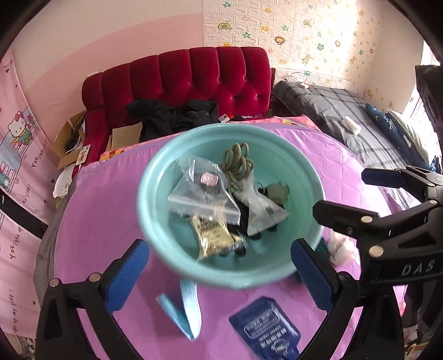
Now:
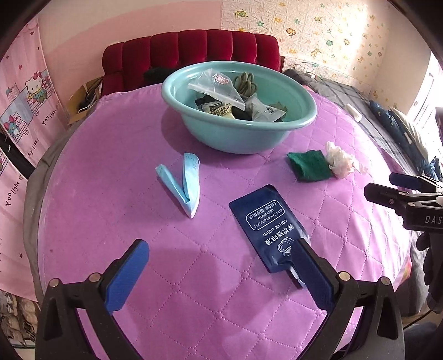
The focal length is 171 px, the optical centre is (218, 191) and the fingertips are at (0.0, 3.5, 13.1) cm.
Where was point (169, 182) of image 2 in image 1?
[172, 318]
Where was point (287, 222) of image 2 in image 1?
[281, 327]
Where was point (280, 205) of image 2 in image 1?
[275, 313]
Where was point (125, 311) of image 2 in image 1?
out of view
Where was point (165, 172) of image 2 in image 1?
[166, 305]
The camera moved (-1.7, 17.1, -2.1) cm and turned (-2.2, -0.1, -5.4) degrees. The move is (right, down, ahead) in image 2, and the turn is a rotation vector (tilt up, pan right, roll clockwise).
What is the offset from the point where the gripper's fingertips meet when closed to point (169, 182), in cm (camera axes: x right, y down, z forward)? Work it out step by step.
Same point in image 1: (172, 318)
Lens distortion: too large to triangulate
Depth ≈ 20.7 cm
Right of the camera ≈ -6.1 cm
Down from the camera ≈ -1.1 cm
From the fingertips = (right, down, depth) − fingertips = (-6.1, -1.1, 20.7) − (0.0, 3.5, 13.1) = (-6.1, -4.6, 7.6) cm
Between the fingers? no
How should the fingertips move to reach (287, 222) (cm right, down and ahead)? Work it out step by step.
Same point in image 1: (281, 327)
Lens distortion: too large to triangulate
Depth ≈ 21.9 cm
Right of the camera ≈ 9.6 cm
Down from the camera ≈ 4.3 cm
From the fingertips = (right, down, depth) − fingertips = (9.6, 4.3, 21.9) − (0.0, 3.5, 13.1) = (9.6, 0.8, 8.8) cm
Between the fingers? no
